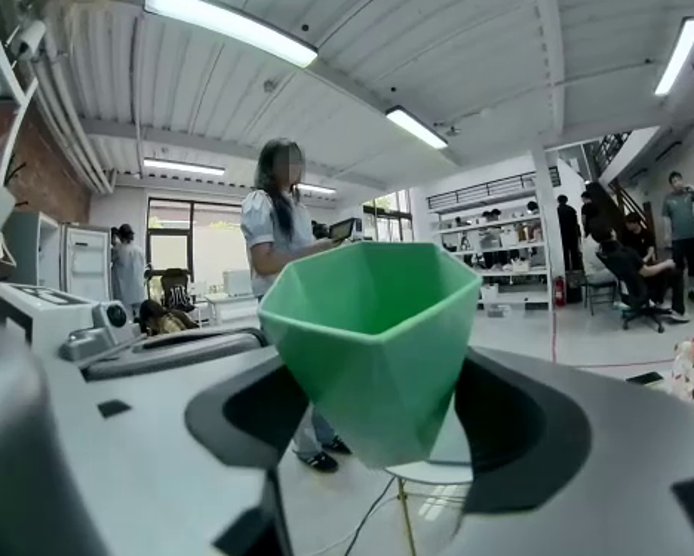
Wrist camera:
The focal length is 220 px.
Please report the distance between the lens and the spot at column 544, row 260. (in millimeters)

2799 millimeters

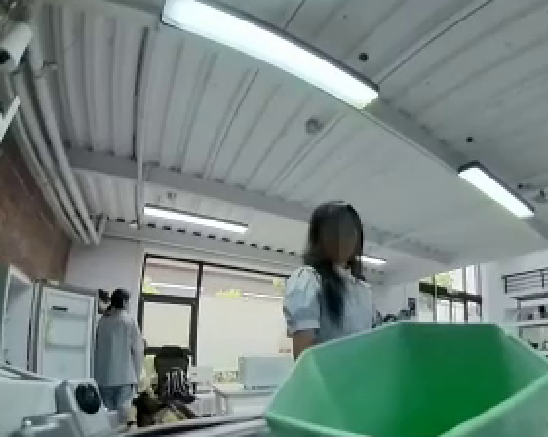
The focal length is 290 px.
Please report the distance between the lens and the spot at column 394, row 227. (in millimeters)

4376 millimeters

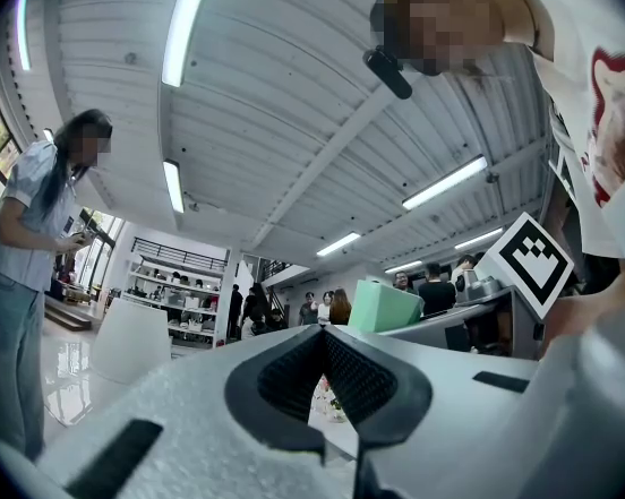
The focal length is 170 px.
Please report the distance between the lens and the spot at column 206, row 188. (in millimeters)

2692 millimeters

